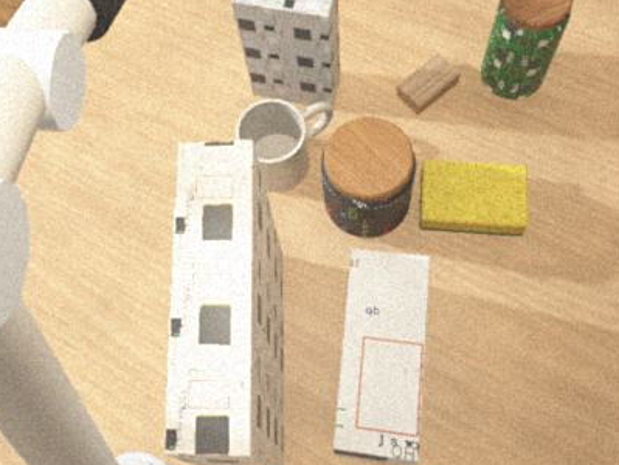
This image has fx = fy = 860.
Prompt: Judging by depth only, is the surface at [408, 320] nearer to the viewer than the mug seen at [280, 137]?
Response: yep

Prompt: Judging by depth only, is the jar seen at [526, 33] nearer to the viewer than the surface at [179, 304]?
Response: nope

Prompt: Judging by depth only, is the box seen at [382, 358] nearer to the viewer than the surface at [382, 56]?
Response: yep

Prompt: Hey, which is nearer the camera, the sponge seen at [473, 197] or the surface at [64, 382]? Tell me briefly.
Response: The surface at [64, 382].

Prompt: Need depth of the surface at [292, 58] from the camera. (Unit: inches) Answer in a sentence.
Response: The surface at [292, 58] sits about 32.0 inches away.

